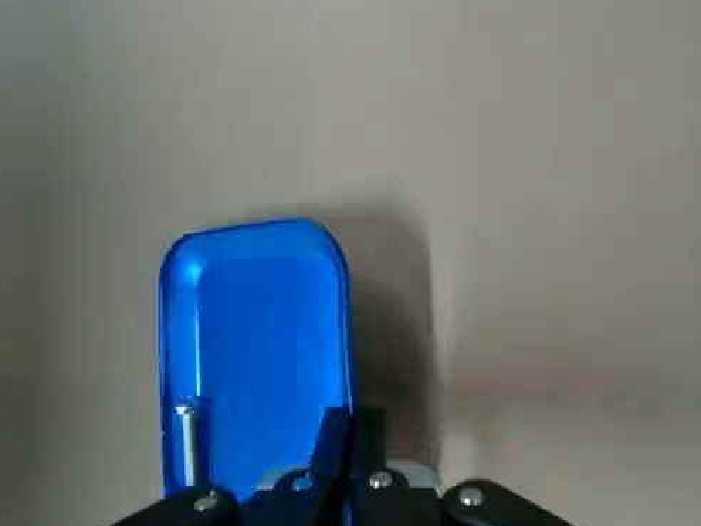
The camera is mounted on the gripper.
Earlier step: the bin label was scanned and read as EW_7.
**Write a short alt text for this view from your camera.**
Gripper over a tray with a screw inside

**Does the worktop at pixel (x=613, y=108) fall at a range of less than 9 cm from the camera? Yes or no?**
No.

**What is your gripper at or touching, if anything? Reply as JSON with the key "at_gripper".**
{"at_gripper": "blue tray"}

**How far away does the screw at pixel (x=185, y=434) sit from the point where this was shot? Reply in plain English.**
The screw at pixel (x=185, y=434) lies at roughly 17.3 cm from the camera.

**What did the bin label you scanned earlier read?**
The bin label read EW_7.

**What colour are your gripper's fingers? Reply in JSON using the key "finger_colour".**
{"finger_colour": "black"}

